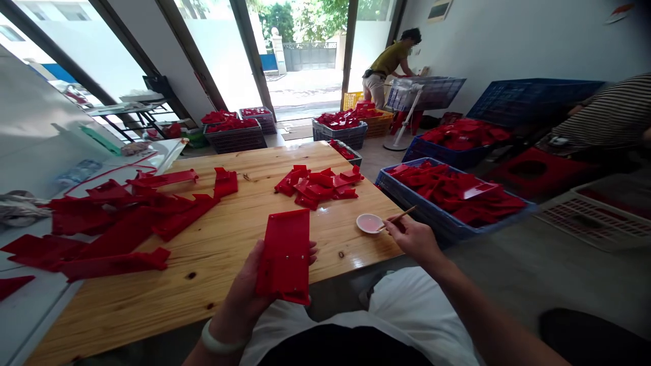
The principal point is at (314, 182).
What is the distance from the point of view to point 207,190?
56.4cm

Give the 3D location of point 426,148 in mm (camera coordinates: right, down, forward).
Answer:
(1043, -423, 1494)

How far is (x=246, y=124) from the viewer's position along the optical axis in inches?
76.32

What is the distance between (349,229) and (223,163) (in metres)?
0.63

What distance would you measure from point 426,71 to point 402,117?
110.5cm

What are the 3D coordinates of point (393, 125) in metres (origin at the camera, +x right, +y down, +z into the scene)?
(1.237, -1.186, 2.502)

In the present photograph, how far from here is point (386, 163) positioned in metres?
1.77

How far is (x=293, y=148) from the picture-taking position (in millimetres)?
812

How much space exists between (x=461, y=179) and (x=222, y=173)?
1.28 meters

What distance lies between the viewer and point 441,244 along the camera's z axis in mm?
976

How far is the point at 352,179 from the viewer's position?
1.878ft

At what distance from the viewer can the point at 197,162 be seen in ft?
2.38

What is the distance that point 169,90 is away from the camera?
2.01 m

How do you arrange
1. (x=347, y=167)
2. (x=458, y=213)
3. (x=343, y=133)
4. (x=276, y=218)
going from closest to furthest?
(x=276, y=218) → (x=347, y=167) → (x=458, y=213) → (x=343, y=133)

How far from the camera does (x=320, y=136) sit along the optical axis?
2127mm

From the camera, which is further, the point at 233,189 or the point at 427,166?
the point at 427,166

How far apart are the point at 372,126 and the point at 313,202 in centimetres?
210.4

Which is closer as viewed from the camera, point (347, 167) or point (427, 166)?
point (347, 167)

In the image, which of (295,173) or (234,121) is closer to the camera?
(295,173)

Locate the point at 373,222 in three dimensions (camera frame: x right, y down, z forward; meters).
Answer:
(0.153, 0.138, 0.414)

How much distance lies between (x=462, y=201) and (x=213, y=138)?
2.30 meters

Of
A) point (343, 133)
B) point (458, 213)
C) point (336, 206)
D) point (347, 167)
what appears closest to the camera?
point (336, 206)

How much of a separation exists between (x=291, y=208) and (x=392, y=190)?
848 millimetres
